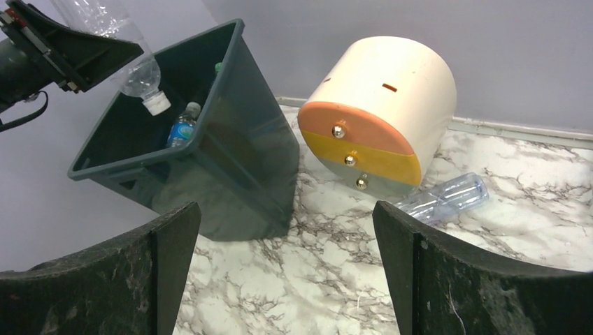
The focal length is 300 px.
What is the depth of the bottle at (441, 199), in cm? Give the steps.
Actual size ≈ 6.1 cm
Edges: (436, 186), (448, 216)
Size in the image = √((448 - 436)² + (216 - 186)²) = 32 px
Depth = focal length × actual size / size in the image = 300 × 6.1 / 32 = 57.2 cm
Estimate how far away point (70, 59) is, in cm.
33.3
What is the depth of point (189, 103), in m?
0.721
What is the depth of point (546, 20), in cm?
42.2
